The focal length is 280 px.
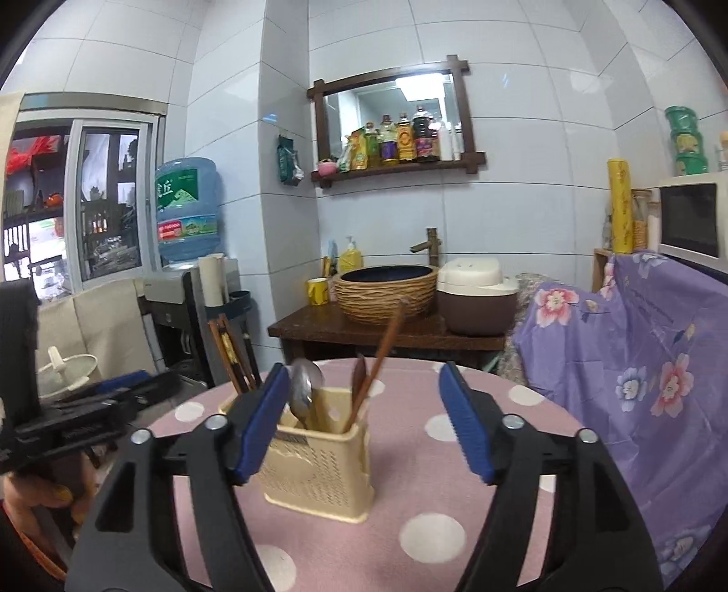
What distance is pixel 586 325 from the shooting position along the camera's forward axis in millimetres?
581

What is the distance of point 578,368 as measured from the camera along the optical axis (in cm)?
56.3

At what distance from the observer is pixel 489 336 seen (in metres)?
0.724

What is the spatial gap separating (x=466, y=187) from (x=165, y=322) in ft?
4.393

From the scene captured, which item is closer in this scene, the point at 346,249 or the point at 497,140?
the point at 497,140

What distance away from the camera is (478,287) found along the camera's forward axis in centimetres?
67.7

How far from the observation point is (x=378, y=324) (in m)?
0.898

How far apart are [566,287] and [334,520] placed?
80.3 cm

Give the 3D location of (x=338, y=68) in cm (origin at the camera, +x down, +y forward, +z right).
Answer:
(-115.8, 108.4, -13.4)

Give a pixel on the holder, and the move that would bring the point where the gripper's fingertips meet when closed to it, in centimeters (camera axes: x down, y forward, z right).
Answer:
[319, 465], offset (12.1, 9.2, -4.3)

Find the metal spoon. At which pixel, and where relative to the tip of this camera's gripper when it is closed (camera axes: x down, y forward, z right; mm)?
(305, 387), offset (55, 129, -58)

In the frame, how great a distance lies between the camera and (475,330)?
2.372 feet

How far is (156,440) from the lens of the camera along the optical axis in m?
0.066

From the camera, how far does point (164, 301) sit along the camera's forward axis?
840 mm

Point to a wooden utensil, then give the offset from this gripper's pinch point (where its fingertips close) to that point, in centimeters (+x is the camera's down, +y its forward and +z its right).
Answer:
[378, 360], offset (2.3, 11.9, 1.1)

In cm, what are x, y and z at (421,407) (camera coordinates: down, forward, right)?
(20.3, 46.4, 10.2)

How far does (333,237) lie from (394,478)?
1147 millimetres

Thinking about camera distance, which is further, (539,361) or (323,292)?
(323,292)

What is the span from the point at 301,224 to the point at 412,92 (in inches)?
31.75

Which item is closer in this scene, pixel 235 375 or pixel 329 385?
pixel 235 375
